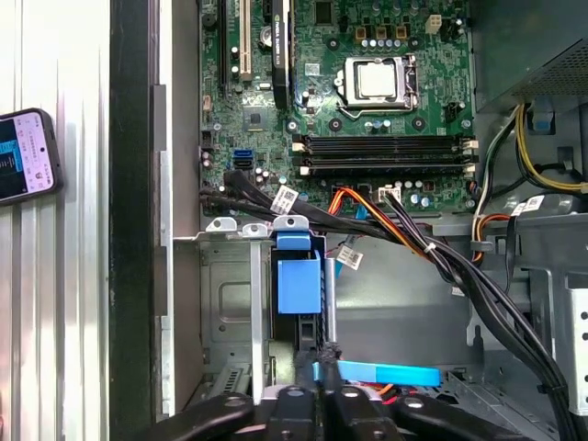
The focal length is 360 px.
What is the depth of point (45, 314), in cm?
32.8
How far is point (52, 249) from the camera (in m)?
0.331
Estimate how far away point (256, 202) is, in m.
0.262
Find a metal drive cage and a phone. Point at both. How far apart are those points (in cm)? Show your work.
Metal drive cage: pixel (224, 309), depth ~ 32.7 cm
Phone: pixel (25, 154), depth ~ 32.1 cm
Difference across the image ~ 22.5 cm
Depth difference = 32.7 - 32.1 = 0.6 cm
Total distance = sqrt(difference across the image**2 + depth difference**2) = sqrt(22.5**2 + 0.6**2) = 22.5 cm
